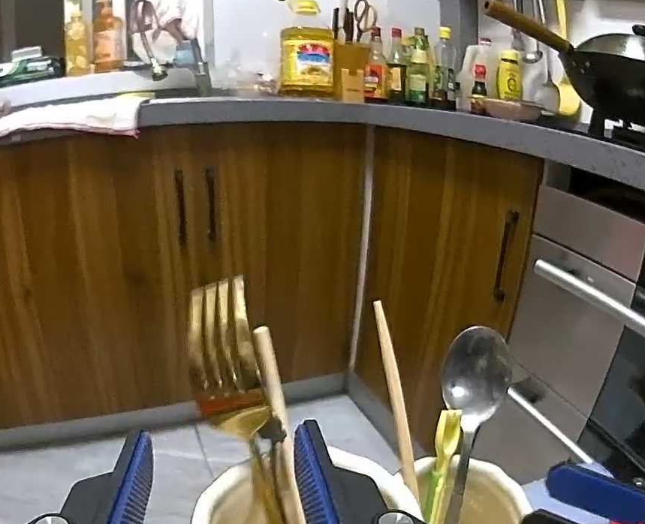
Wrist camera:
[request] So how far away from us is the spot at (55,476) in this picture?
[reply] About 85.4 cm from the camera.
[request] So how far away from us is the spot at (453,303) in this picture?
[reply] About 85.4 cm from the camera.
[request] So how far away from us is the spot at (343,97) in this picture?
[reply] About 138.4 cm from the camera.
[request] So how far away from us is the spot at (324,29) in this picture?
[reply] About 130.3 cm from the camera.
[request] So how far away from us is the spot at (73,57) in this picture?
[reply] About 115.3 cm from the camera.
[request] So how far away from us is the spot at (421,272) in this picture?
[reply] About 93.7 cm from the camera.
